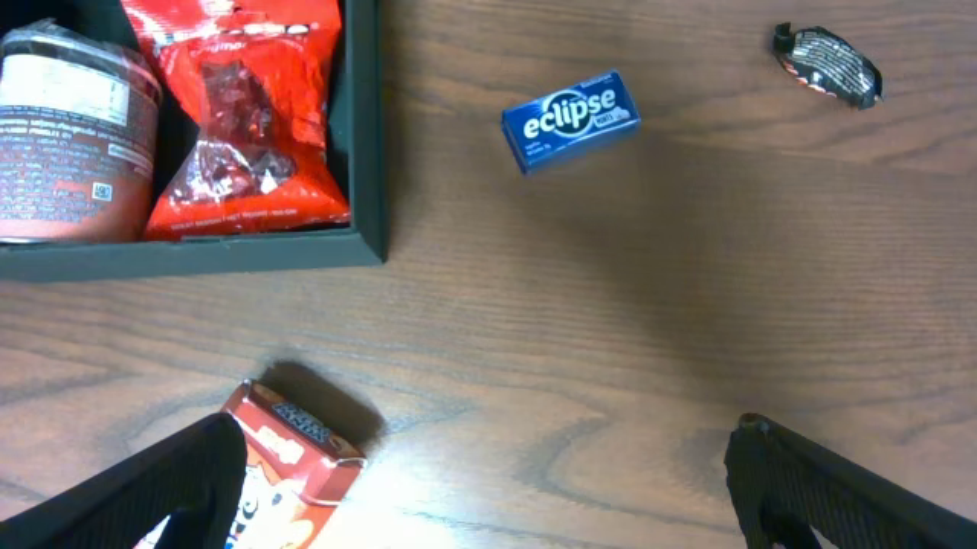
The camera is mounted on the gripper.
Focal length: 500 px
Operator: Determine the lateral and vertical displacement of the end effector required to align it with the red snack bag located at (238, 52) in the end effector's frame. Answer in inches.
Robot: It's 5.3 in left and 2.7 in up.
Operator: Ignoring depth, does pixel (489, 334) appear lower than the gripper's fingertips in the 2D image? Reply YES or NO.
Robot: NO.
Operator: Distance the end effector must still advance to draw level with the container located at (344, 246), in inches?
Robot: 5.9 in in the pointing direction.
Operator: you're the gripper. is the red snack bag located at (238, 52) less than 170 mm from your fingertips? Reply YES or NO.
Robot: NO
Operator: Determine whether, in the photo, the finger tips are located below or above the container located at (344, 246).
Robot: In the photo, the finger tips are below the container located at (344, 246).
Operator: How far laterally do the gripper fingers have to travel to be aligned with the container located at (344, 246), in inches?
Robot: Close to 2.7 in left.
